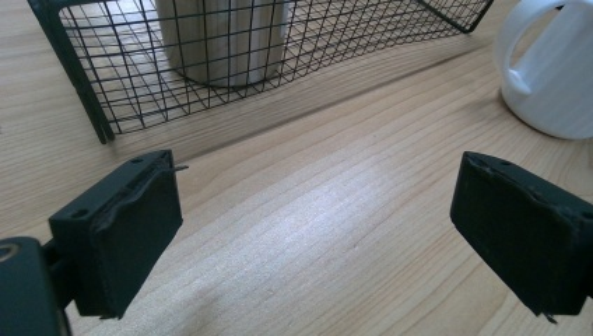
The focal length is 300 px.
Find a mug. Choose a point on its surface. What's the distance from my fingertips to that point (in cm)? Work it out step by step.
Where the fingertips would meet: at (323, 173), depth ~ 11.2 cm
Mug: at (223, 34), depth ~ 17.8 cm
Ahead = object depth - fingertip depth = 17.8 - 11.2 = 6.6 cm
Right of the fingertips ~ -5.3 cm
Down from the fingertips ~ -8.1 cm
Distance = sqrt(ahead**2 + right**2 + down**2) = sqrt(6.6**2 + (-5.3)**2 + (-8.1)**2) = 11.7 cm
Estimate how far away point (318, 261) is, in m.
0.152
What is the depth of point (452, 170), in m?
0.204
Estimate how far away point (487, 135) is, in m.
0.232
